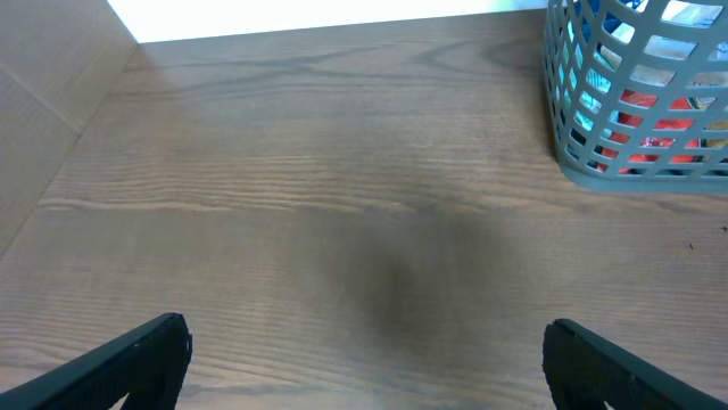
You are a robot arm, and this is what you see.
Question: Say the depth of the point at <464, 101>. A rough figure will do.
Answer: 48 centimeters

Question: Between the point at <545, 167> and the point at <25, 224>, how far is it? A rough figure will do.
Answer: 66 centimeters

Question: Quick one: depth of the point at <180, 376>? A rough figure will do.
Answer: 9 centimeters

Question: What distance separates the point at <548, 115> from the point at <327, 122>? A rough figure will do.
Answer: 28 centimeters

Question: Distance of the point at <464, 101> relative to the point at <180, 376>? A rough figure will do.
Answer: 46 centimeters

